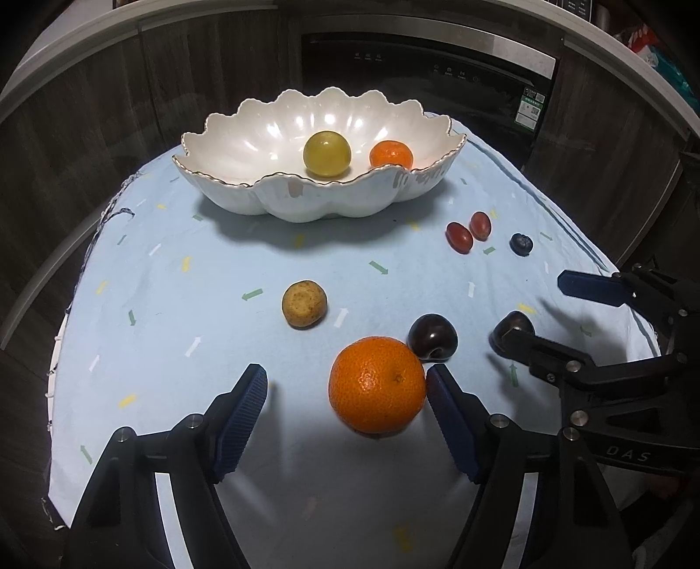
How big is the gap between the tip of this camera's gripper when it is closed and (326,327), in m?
0.039

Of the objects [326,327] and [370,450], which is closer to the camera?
[370,450]

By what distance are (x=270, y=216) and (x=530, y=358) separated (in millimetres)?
221

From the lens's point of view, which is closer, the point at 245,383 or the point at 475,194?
the point at 245,383

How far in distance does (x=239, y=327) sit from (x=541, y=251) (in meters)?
0.269

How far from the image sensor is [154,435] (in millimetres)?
64

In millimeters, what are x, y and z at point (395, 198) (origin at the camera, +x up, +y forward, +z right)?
(76, 190, 37)

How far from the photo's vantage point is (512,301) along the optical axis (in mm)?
176

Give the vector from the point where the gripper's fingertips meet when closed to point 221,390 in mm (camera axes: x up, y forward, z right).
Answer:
(-17, 5, -70)

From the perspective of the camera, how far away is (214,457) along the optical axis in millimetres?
61

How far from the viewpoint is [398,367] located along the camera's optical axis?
0.112 metres

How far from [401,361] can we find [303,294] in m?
0.068

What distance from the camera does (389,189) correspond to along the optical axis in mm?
167

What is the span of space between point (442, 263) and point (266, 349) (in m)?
0.141

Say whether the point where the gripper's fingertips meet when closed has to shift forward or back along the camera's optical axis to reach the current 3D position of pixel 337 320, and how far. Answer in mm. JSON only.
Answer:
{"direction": "forward", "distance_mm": 36}

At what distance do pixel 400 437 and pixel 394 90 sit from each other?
634 mm

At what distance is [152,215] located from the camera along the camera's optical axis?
22.7 centimetres

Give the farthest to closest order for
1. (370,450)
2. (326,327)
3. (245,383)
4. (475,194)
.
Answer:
(475,194)
(326,327)
(370,450)
(245,383)

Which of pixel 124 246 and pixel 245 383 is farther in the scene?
pixel 124 246

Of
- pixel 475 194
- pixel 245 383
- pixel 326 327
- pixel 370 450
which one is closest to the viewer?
pixel 245 383

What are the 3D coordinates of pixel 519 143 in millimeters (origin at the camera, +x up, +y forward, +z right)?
(310, 388, 344)

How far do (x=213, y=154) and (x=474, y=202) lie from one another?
285 millimetres

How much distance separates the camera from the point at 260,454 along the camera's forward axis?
117 mm

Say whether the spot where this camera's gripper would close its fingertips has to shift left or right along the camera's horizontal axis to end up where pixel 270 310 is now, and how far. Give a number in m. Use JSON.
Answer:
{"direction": "left", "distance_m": 0.048}

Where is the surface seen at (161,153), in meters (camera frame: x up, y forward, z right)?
(0.305, 0.402, -0.385)

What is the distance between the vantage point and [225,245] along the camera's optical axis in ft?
0.663

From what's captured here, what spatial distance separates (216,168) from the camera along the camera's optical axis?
0.235 metres
